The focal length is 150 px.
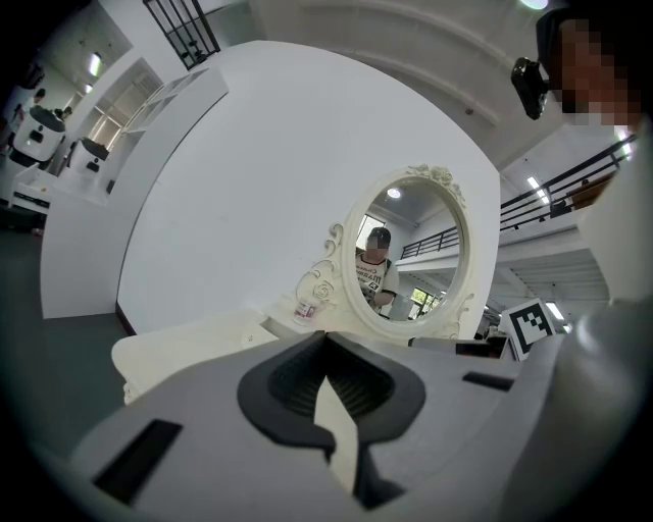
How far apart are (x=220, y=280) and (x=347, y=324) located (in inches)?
20.35

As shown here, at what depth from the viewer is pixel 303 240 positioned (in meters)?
0.56

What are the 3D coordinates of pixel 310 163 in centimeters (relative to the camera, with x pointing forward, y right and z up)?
(58.8, -6.7, 40.3)

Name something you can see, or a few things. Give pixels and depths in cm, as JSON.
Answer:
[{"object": "jar", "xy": [303, 308], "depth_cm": 38.5}]

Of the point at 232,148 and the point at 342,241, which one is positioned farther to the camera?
the point at 232,148

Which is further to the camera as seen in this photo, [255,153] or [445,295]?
[255,153]

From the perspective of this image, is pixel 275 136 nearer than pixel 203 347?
No

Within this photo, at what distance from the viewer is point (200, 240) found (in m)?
0.57

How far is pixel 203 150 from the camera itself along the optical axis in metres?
0.63

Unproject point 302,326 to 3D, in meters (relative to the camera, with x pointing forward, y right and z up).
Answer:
(0.376, -0.062, -0.176)

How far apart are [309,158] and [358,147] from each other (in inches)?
8.83

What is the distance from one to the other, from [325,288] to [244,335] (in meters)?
0.27

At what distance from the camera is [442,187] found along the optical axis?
527 mm

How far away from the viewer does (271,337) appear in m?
0.30

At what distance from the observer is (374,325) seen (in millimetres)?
478

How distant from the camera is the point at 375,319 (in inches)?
18.93

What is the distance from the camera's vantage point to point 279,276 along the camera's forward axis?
545 mm

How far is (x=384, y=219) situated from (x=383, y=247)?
106mm
